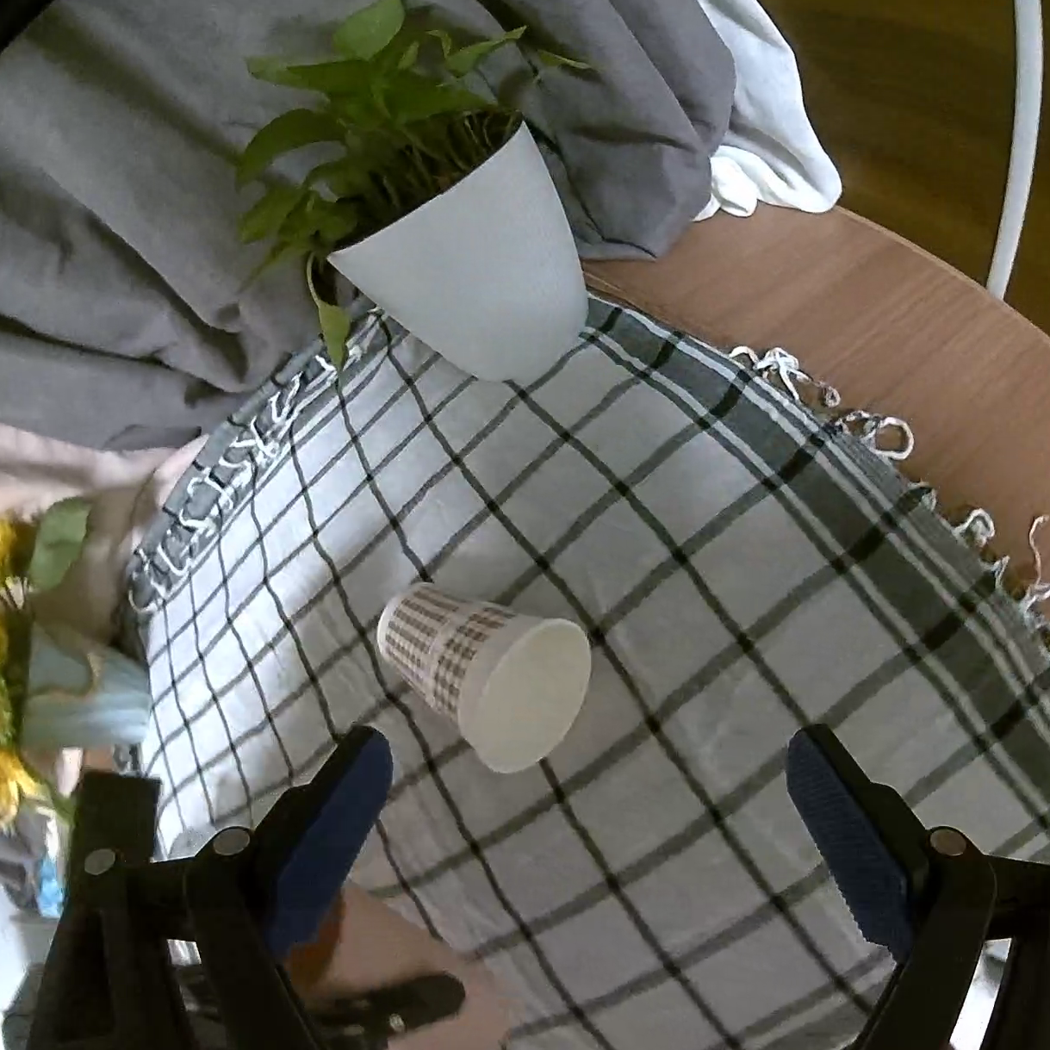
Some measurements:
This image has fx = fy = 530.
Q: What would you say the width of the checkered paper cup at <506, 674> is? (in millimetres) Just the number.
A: 58
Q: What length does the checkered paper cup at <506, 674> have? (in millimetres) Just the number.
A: 101
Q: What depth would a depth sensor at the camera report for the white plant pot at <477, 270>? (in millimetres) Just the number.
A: 249
